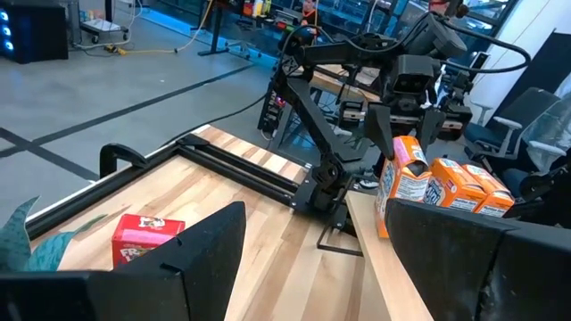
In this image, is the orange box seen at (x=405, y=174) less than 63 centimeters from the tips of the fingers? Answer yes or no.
yes
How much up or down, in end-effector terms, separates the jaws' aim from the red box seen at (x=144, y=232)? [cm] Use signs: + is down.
+13.4
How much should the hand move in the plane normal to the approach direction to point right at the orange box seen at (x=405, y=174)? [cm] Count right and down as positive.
(+13.9, +8.4)
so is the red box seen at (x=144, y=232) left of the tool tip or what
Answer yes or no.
yes
